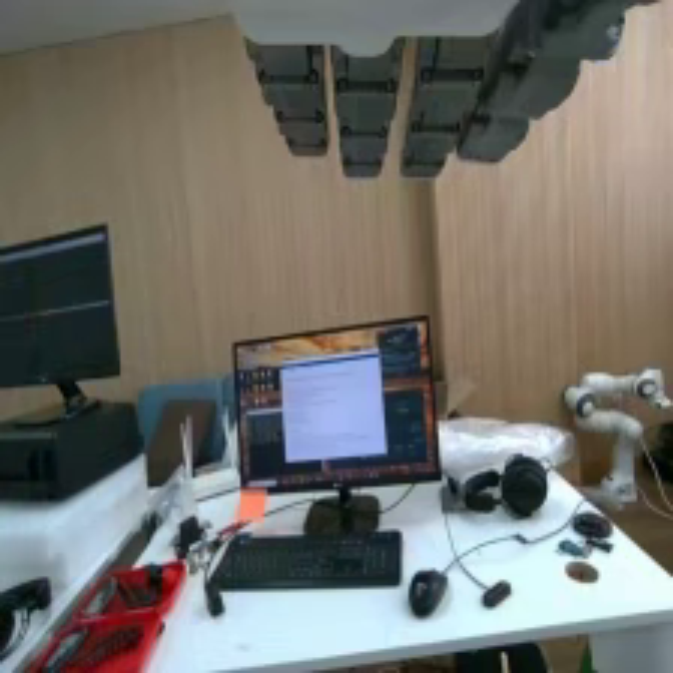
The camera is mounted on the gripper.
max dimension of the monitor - 52.0 cm
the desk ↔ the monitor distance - 38.2 cm
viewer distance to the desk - 82.9 cm
